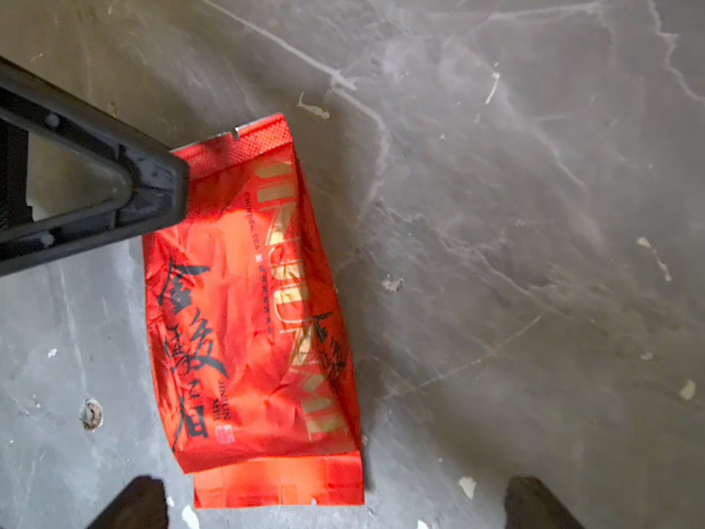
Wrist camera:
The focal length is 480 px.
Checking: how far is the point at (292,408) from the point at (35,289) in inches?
Measured point to point, the point at (292,408) and the point at (35,289) are 4.9 inches apart.
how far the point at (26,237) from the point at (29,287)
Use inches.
The segment joining the point at (26,237) and the point at (29,287) has a length of 3.5 inches.
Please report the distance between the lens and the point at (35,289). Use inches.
From the lens, the point at (35,289) is about 7.4 inches away.
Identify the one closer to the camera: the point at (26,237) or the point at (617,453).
Comparing the point at (26,237) and the point at (617,453), the smaller distance from the camera belongs to the point at (26,237).
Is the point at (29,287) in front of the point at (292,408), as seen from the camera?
no
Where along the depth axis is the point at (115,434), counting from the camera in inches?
The depth of the point at (115,434) is 6.8 inches.
